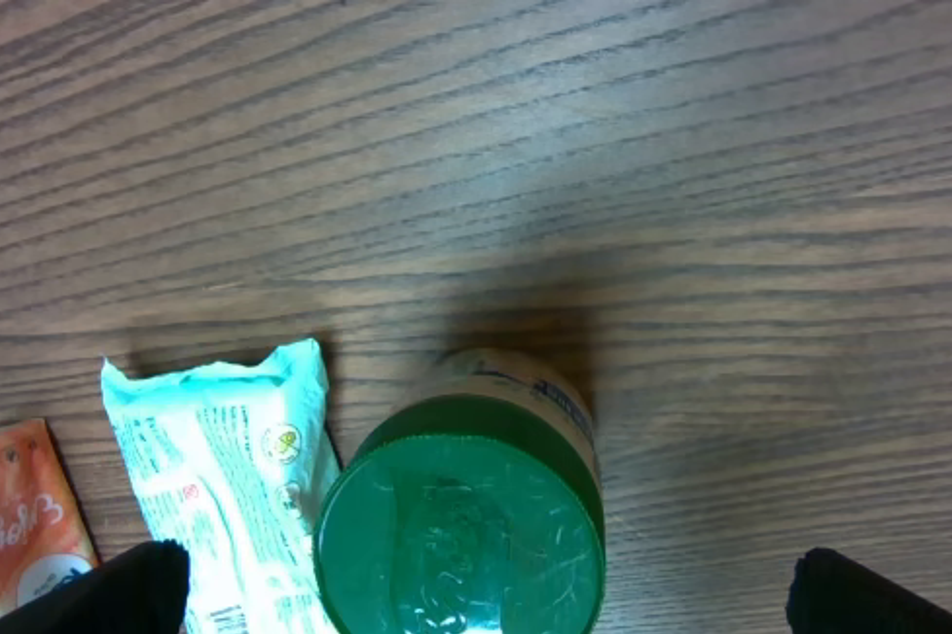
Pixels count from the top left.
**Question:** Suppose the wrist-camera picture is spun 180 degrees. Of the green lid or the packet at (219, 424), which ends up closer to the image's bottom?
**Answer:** the packet

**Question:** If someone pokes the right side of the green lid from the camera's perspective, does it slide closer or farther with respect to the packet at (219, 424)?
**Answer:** closer

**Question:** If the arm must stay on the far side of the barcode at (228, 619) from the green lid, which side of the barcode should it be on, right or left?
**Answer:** left

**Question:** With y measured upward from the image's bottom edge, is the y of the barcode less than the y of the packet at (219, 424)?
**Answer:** yes

